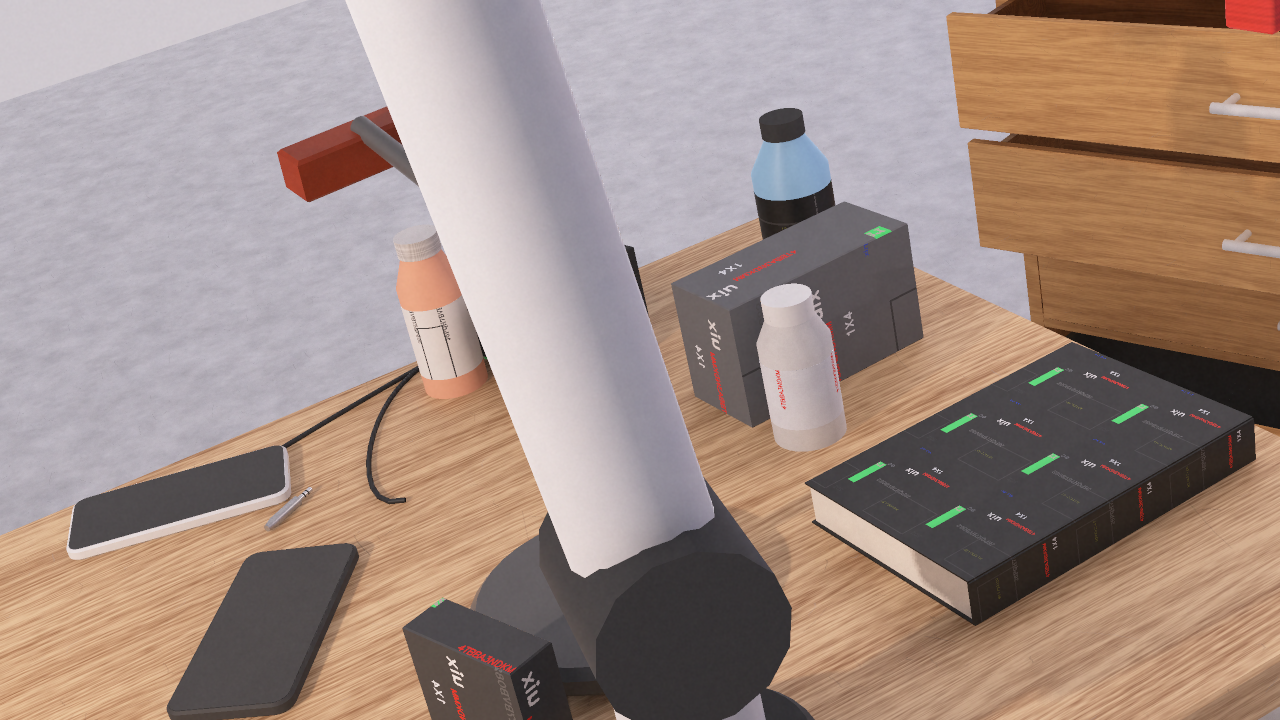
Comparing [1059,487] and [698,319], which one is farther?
[698,319]

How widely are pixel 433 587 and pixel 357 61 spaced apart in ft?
13.002

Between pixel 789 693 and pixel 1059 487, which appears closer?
pixel 789 693

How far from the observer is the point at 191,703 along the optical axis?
0.947 meters

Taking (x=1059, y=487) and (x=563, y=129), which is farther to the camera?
(x=1059, y=487)

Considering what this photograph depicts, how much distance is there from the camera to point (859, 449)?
105.3 centimetres

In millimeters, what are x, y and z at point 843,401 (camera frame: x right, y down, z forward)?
(126, 26, 1106)

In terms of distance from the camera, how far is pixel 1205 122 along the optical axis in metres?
1.726

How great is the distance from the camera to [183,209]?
13.270 ft

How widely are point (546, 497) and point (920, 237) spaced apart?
2509 millimetres

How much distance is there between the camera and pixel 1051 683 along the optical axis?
837 millimetres

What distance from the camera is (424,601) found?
100.3 cm

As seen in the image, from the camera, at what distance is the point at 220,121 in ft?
15.025

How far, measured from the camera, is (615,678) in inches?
27.65

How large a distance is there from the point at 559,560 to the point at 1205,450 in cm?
38.6

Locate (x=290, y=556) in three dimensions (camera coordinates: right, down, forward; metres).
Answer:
(-0.208, 0.117, 1.059)

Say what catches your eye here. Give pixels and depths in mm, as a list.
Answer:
- bottle (799, 371): 1037 mm
- book (1029, 478): 942 mm

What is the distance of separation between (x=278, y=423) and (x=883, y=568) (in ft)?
1.583
